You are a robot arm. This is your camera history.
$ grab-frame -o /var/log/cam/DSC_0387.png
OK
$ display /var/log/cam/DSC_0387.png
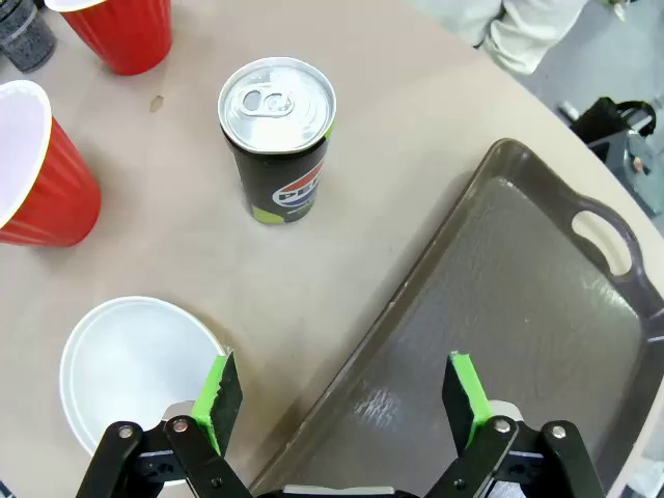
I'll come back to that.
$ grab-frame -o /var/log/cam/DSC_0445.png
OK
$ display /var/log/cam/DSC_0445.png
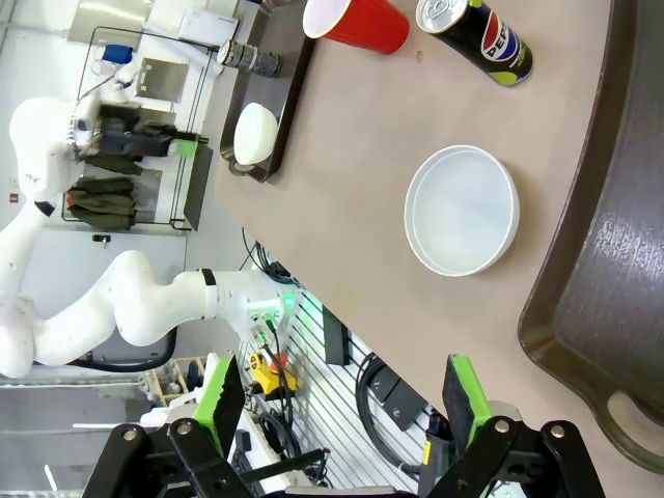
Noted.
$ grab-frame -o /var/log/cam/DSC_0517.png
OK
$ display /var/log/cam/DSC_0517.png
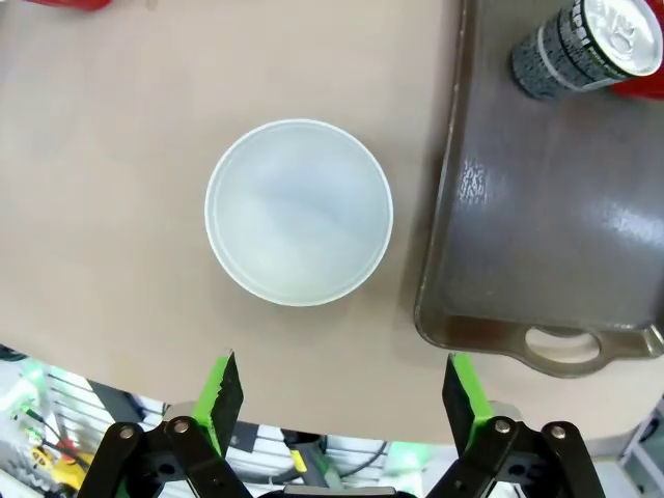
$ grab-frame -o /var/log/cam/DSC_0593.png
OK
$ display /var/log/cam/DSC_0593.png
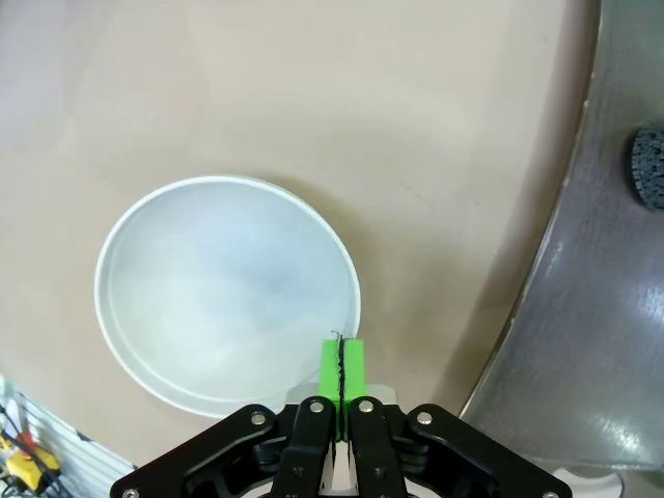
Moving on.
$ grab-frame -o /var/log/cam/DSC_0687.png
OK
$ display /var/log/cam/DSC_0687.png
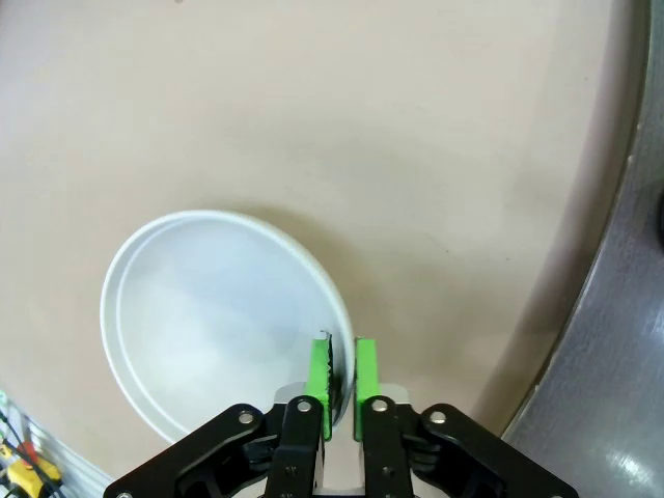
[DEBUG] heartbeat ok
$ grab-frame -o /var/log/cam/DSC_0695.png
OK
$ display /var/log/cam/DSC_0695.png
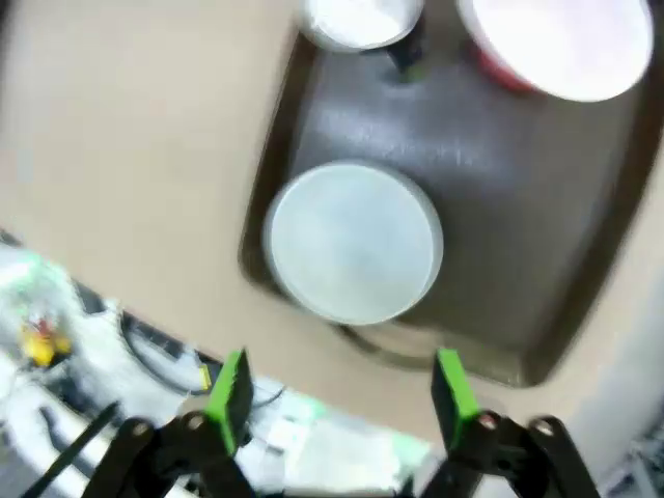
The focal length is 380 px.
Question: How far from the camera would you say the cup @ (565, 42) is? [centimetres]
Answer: 12.9

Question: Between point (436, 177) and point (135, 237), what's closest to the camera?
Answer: point (436, 177)

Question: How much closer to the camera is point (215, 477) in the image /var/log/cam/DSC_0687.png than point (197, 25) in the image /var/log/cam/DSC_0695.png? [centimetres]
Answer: 18.6

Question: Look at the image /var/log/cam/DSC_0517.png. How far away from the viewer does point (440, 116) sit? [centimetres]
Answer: 24.4

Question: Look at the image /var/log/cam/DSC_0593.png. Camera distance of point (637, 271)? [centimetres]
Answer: 17.0

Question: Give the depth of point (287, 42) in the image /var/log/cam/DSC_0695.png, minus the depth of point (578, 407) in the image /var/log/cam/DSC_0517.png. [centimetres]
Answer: -4.6

